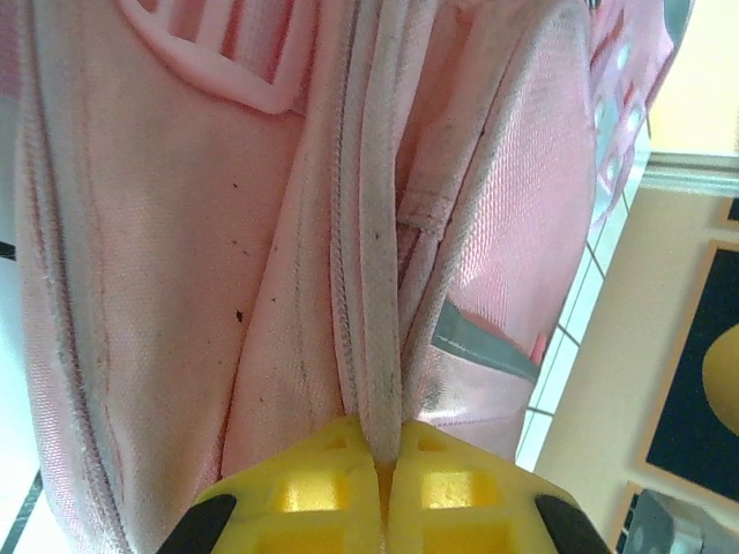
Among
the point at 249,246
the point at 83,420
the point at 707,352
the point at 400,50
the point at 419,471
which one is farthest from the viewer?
the point at 707,352

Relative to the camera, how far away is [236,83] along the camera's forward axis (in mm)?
127

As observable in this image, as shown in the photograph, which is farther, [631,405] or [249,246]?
[631,405]

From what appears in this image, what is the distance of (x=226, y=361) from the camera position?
0.136 meters

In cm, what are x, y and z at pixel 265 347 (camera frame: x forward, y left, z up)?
(11.8, 2.6, -1.8)

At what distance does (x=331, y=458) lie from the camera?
0.075m

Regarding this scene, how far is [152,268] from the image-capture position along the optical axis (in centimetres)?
12.2

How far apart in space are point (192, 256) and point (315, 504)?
0.082 metres

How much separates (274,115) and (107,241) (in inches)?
2.33

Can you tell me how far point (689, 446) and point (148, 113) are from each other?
2.298 ft

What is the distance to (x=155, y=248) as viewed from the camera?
0.122 meters

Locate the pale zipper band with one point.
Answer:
(378, 289)

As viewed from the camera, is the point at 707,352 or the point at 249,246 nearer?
the point at 249,246

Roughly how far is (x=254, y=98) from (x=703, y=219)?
2.375 feet

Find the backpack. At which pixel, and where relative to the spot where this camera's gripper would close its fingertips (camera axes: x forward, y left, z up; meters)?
(151, 230), offset (0.027, 0.059, 0.047)

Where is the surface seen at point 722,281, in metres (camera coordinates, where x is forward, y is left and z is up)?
(0.610, -0.479, -0.002)

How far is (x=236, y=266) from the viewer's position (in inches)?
5.42

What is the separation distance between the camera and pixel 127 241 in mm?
117

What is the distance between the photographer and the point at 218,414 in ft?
0.440
